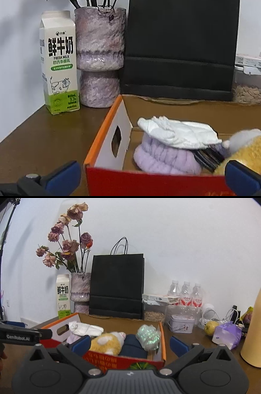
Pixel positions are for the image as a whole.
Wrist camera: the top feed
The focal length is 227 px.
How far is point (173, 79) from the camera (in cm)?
51.1
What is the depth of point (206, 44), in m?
0.482
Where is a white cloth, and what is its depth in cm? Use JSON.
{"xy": [178, 133], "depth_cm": 28.3}
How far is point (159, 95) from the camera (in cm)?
52.3
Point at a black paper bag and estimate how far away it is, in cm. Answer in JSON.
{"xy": [181, 35], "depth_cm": 48.1}
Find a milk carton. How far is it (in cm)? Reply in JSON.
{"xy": [60, 62], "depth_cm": 45.6}
